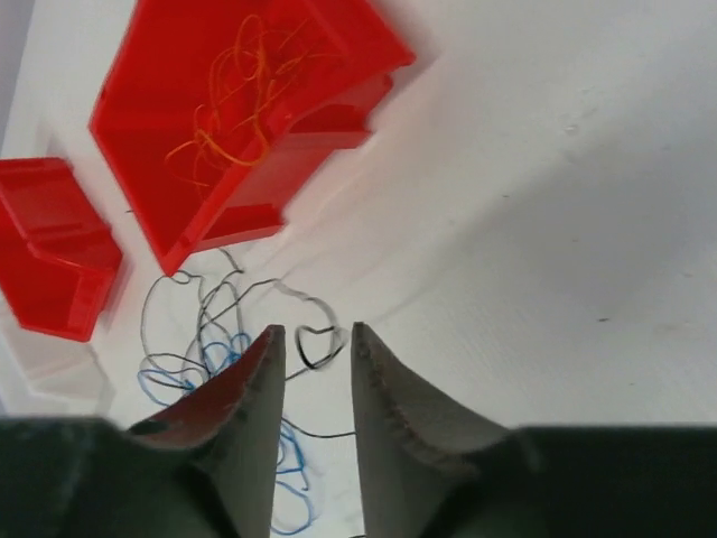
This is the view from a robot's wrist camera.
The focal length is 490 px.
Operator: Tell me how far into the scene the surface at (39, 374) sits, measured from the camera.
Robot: Approximately 50.3 cm
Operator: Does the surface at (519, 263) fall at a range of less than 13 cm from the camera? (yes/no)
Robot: No
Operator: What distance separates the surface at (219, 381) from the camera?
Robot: Approximately 9.4 cm
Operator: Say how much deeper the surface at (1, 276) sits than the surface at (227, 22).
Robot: Approximately 19.8 cm
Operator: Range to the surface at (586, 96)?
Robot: Approximately 21.1 cm
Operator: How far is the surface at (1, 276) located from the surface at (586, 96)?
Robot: Approximately 55.3 cm
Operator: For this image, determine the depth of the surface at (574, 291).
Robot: Approximately 23.2 cm
